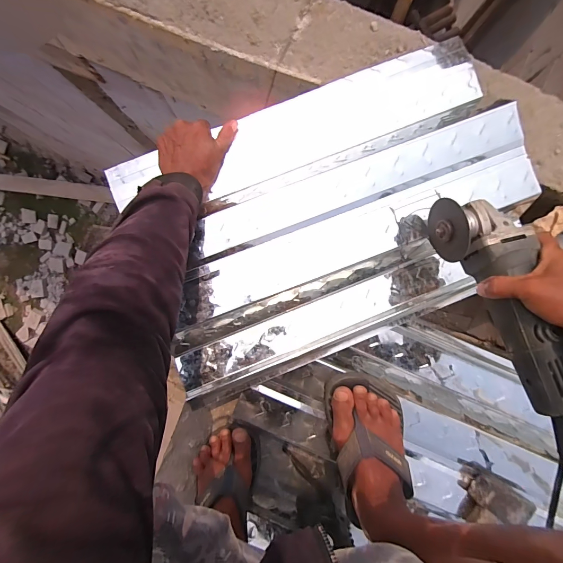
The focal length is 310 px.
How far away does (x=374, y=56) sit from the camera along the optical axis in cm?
50.8

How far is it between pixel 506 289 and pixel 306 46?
463 millimetres

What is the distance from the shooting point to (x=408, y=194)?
0.470 metres

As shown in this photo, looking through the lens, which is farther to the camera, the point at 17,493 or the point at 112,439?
the point at 112,439

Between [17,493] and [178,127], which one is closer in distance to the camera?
[17,493]

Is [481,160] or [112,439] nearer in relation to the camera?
[112,439]

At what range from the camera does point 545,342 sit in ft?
1.197

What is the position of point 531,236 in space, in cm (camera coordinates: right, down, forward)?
(29.3, -5.3, 39.3)

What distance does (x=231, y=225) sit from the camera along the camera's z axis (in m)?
0.439

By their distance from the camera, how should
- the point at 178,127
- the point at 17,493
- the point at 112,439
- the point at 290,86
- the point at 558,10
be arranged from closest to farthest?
the point at 17,493 → the point at 112,439 → the point at 178,127 → the point at 290,86 → the point at 558,10

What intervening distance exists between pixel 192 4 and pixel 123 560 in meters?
0.683

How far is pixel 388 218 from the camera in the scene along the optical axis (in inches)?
18.30

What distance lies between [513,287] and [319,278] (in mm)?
227

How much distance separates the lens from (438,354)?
53.3 cm

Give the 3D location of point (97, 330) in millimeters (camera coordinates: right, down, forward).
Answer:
(-132, 35, 211)

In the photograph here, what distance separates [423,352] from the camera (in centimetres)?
53.2

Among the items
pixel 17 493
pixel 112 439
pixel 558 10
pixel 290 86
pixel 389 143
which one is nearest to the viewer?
pixel 17 493

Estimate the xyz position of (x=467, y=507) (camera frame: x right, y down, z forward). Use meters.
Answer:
(0.284, 0.349, 0.501)

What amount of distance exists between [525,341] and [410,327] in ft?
0.548

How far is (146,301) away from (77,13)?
2.103ft

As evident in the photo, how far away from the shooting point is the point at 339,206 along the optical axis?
45.5 cm

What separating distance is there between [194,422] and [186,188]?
392mm

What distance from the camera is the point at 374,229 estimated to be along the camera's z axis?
464 mm
